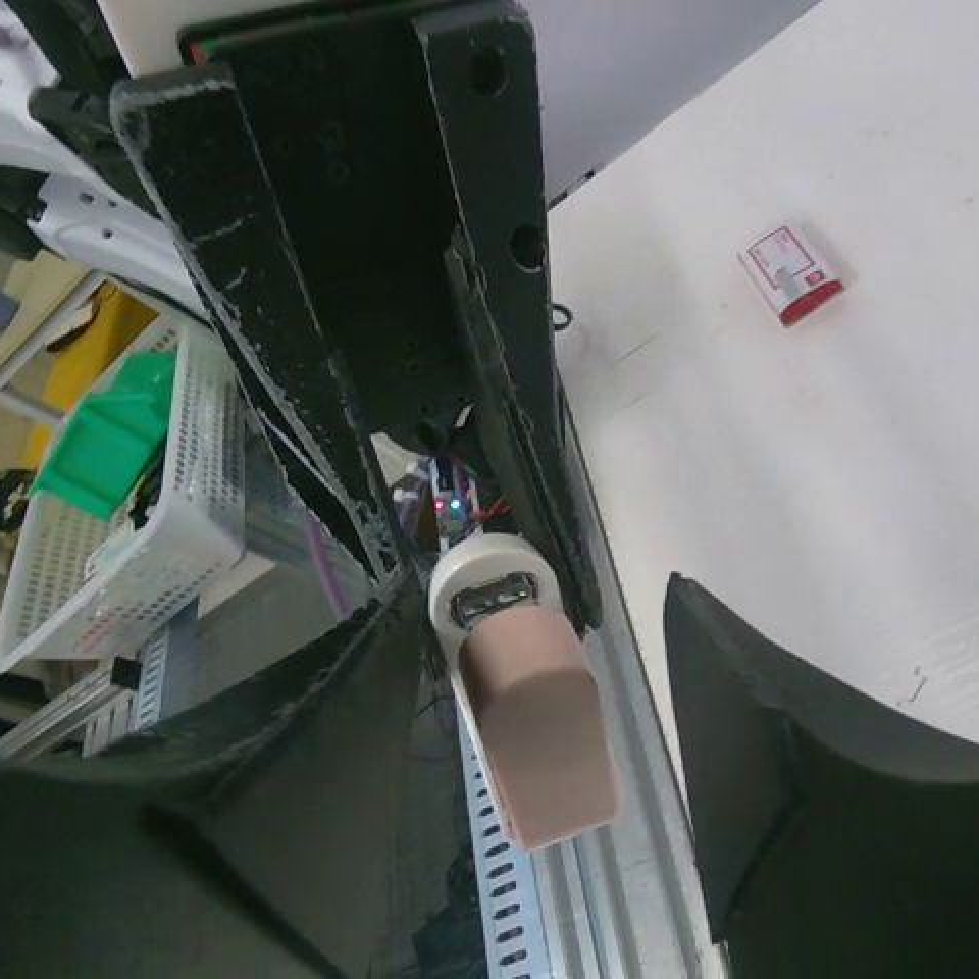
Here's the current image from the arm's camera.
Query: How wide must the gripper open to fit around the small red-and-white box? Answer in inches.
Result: 1.5
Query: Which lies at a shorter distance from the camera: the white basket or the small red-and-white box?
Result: small red-and-white box
